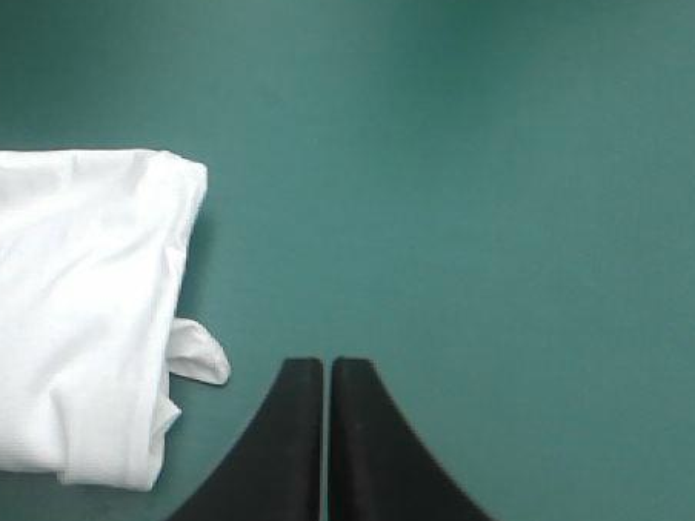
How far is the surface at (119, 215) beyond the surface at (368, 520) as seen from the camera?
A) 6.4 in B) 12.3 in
B) 12.3 in
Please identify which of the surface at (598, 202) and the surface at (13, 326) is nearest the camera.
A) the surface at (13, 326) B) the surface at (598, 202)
A) the surface at (13, 326)
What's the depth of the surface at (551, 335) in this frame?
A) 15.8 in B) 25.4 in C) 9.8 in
A) 15.8 in
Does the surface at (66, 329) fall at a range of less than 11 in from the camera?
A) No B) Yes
A) No
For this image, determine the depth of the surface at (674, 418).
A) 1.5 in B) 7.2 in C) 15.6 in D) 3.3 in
C) 15.6 in
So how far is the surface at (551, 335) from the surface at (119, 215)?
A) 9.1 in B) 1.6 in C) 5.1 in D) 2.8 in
A) 9.1 in
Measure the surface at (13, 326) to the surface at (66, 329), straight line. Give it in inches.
1.0 in
